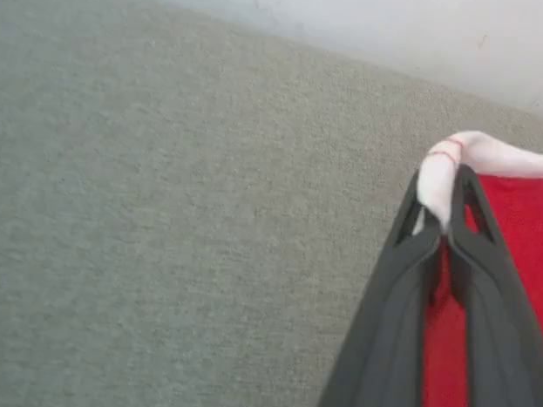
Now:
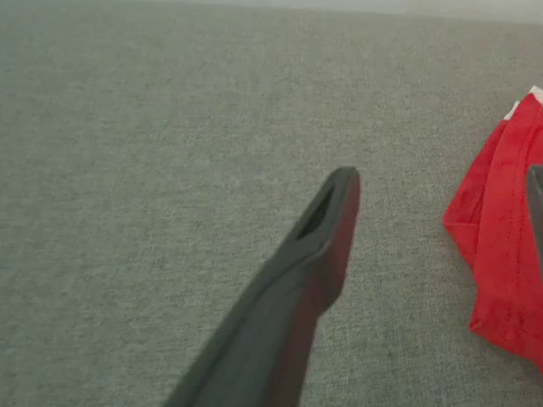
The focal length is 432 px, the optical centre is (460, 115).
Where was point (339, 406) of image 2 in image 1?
out of view
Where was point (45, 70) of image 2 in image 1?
[109, 81]
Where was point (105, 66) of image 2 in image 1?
[164, 90]
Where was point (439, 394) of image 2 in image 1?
out of view
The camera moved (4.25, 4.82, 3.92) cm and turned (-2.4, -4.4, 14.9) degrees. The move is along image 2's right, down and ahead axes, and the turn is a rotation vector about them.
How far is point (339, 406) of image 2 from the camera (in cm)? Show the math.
Same point in image 1: out of view, so can't triangulate
Depth ≈ 14.6 cm
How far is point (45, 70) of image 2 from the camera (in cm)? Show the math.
Same point in image 1: (109, 81)
Lens distortion: too large to triangulate
Depth ≈ 24.1 cm
